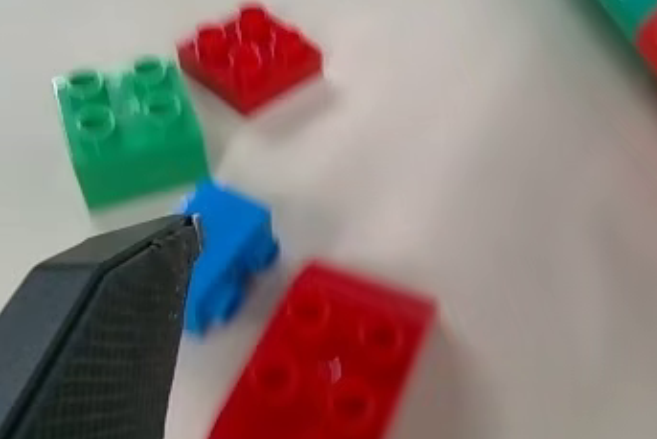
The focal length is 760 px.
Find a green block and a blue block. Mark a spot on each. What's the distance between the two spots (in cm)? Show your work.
Green block: pixel (131, 123), depth ≈ 19.2 cm
Blue block: pixel (238, 238), depth ≈ 17.2 cm
Difference in the image plane ≈ 4.3 cm
Depth difference = 19.2 - 17.2 = 2.0 cm
Distance = sqrt(difference in the image plane^2 + depth difference^2) = sqrt(4.3^2 + 2.0^2) = 4.7 cm
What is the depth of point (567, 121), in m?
0.237
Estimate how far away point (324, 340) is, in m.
0.155
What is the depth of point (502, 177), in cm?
21.9
